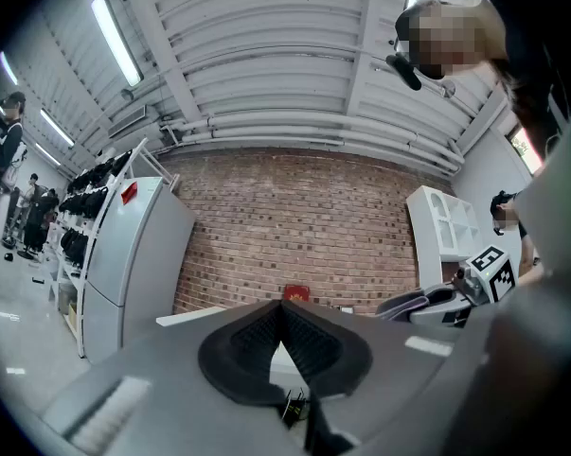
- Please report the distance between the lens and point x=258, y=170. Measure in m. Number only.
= 1.530
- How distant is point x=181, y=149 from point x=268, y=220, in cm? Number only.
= 196.1
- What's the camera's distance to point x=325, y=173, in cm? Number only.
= 150.5
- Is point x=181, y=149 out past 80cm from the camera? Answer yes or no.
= yes
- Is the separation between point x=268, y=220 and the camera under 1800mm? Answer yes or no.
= yes
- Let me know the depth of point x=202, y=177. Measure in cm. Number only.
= 152.4
